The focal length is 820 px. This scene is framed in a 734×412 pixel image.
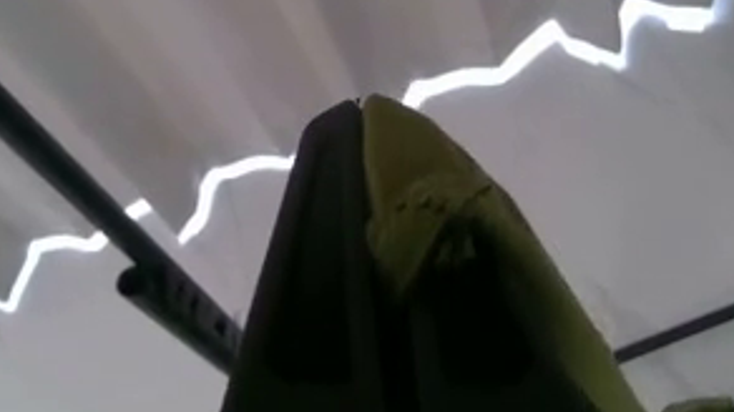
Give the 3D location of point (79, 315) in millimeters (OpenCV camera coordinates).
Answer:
(-531, 202, 1480)

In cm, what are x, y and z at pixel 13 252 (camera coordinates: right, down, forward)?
(-68.2, 9.1, 153.2)

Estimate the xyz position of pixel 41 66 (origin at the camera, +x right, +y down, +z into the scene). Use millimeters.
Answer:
(-486, -208, 1171)

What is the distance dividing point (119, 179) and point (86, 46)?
28.6 centimetres

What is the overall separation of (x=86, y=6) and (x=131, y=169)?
34.7 centimetres

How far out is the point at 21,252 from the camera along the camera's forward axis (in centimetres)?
154.1

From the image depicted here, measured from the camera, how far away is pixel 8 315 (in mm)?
1517

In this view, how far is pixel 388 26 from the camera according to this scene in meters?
1.340

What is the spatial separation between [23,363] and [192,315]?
0.987m

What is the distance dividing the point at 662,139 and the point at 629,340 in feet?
1.132

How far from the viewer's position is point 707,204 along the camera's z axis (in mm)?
1277

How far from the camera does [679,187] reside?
1303 millimetres

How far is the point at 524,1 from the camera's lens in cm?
138.2

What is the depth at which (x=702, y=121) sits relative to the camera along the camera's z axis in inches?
52.97

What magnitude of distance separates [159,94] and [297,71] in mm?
235

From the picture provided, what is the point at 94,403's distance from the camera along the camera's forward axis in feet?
4.566

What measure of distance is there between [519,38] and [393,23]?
0.257m

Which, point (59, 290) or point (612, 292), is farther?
point (59, 290)

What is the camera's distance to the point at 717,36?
141.0cm
